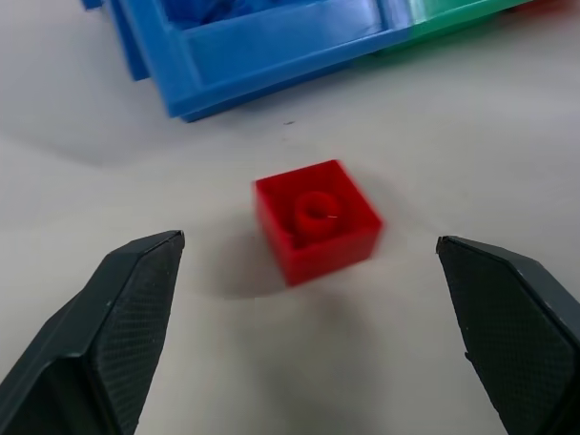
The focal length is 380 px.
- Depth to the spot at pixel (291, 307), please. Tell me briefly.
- Depth: 12.1cm.
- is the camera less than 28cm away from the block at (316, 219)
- yes
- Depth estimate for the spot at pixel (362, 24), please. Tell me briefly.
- Around 17.4cm.
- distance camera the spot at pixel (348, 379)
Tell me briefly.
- The camera is 10.5cm from the spot at pixel (348, 379).
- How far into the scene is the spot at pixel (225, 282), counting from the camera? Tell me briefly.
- Looks like 12.6cm.
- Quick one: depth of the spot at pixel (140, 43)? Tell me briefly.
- The spot at pixel (140, 43) sits about 13.6cm away.
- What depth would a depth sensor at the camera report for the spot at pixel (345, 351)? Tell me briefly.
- About 11.1cm.
